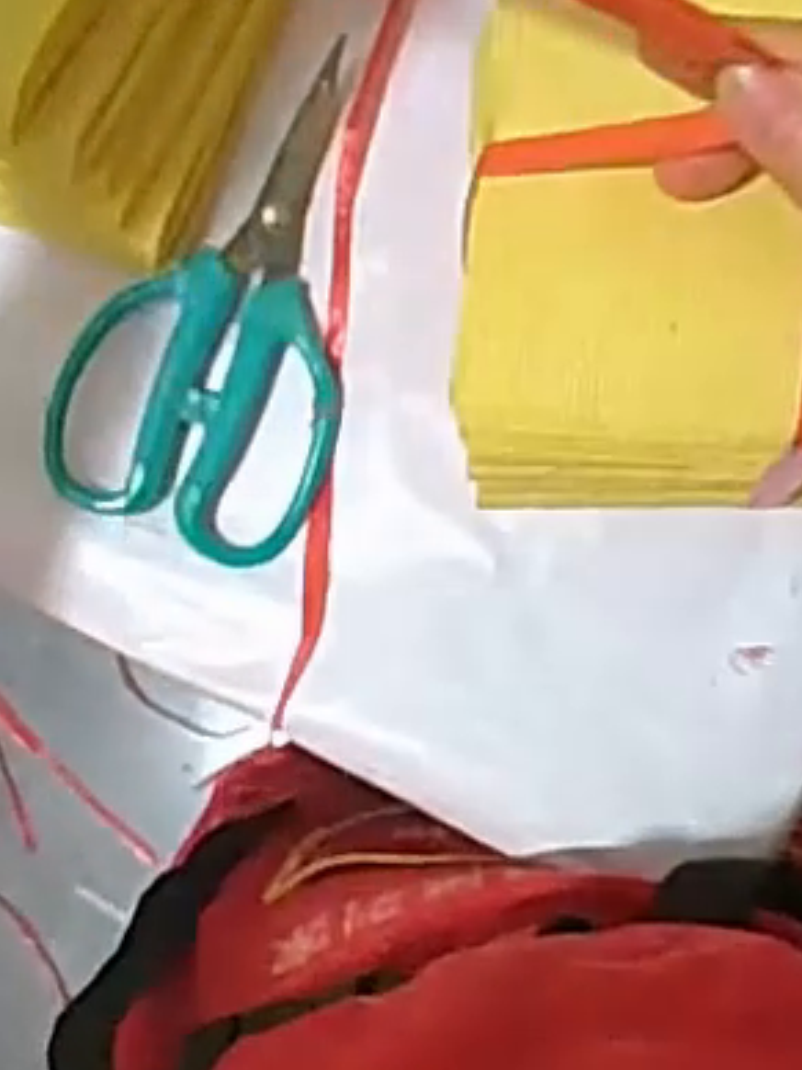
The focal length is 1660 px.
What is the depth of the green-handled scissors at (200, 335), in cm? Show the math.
Edge pixels: (341, 34), (153, 514)
Actual size across the view ≈ 15.3 cm
Size in the image = √((341 - 153)² + (514 - 34)²) = 516 px
Distance = focal length · actual size / size in the image = 1660 · 15.3 / 516 = 49.2 cm
